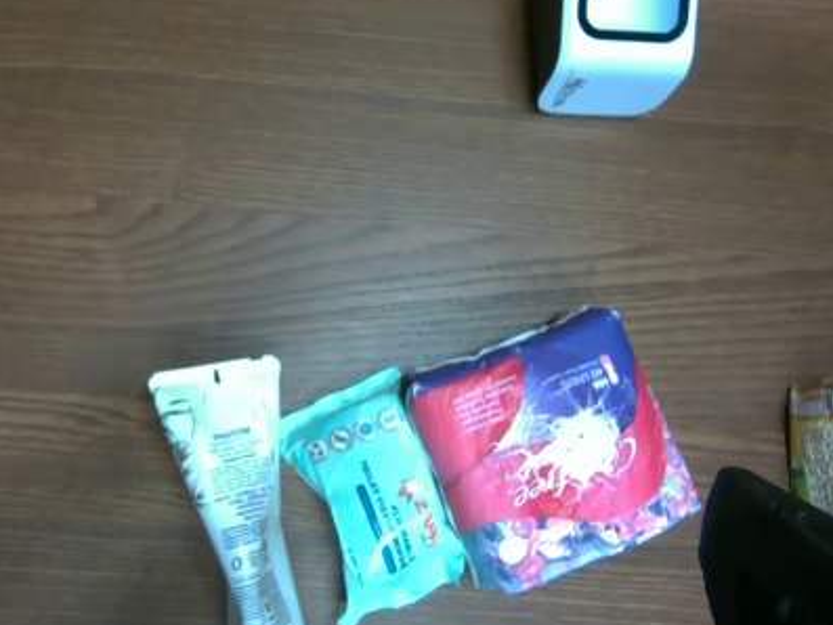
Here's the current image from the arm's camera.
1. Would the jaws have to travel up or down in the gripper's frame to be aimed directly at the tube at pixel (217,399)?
Shift down.
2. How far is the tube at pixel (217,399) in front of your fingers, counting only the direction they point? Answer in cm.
23.3 cm from the fingertips.
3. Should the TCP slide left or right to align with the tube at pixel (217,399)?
Pretty sure it's left.
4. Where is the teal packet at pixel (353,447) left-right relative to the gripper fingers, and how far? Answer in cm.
Probably 1.1 cm right.
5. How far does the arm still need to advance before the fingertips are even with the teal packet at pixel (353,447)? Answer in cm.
22.9 cm forward.
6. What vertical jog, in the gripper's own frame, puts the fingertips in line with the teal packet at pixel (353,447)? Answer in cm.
It's 19.0 cm down.
